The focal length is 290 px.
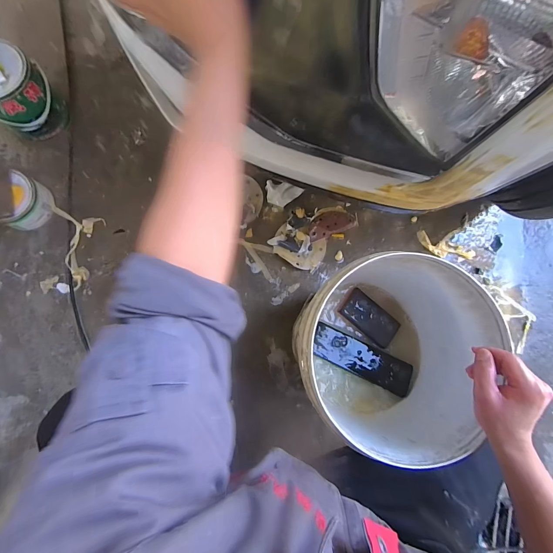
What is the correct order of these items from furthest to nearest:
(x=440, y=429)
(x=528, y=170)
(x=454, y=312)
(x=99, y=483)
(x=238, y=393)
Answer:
(x=238, y=393), (x=454, y=312), (x=440, y=429), (x=528, y=170), (x=99, y=483)

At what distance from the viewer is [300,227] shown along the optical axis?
2.691ft

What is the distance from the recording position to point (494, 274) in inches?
34.82

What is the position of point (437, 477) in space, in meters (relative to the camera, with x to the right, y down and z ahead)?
(0.267, 0.332, 0.486)

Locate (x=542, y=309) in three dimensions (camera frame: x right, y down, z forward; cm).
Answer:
(79.7, 10.0, 88.0)

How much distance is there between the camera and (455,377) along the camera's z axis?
1.840 feet

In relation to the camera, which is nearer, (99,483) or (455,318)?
(99,483)

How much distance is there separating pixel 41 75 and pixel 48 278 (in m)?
0.500

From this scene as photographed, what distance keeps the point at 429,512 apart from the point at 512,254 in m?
0.786

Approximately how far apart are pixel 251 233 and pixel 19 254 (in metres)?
0.612

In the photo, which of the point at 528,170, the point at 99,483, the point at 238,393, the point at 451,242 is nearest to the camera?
the point at 99,483

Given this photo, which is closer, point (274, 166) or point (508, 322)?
point (274, 166)

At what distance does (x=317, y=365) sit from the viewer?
2.015 feet

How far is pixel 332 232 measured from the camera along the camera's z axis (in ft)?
2.710

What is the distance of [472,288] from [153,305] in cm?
47.3

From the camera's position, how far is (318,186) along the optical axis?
53.3 centimetres

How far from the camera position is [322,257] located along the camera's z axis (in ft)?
2.702

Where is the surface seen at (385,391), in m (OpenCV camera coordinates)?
(0.233, 0.246, 0.626)

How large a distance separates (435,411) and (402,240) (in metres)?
0.472

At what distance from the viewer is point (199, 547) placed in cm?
14.4

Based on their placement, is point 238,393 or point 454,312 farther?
point 238,393

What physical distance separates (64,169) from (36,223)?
16.8cm

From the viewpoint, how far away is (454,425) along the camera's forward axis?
1.556 feet
